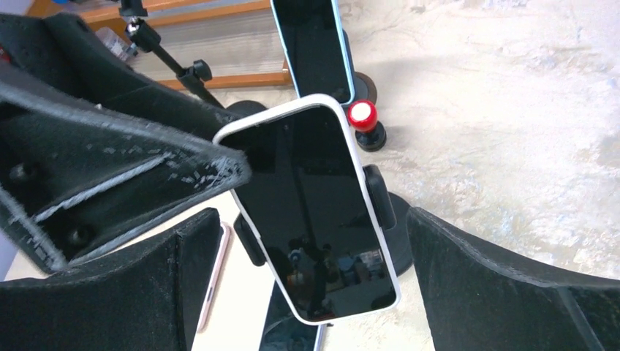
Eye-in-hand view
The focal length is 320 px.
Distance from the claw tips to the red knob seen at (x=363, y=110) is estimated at 0.255 m.
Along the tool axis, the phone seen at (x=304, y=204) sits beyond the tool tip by 0.023 m.
